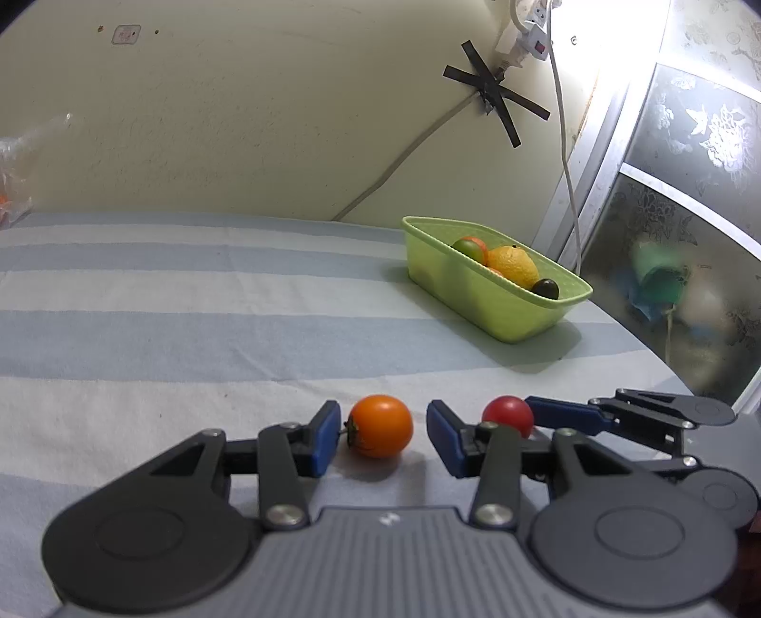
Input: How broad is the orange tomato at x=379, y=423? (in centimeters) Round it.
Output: 3 centimeters
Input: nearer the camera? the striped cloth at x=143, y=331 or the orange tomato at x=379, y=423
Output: The orange tomato
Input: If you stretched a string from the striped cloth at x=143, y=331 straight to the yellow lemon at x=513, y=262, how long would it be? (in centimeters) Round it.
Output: 29 centimeters
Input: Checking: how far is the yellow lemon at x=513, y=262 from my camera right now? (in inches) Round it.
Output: 12 inches
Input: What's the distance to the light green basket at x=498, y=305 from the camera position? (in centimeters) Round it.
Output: 26 centimeters
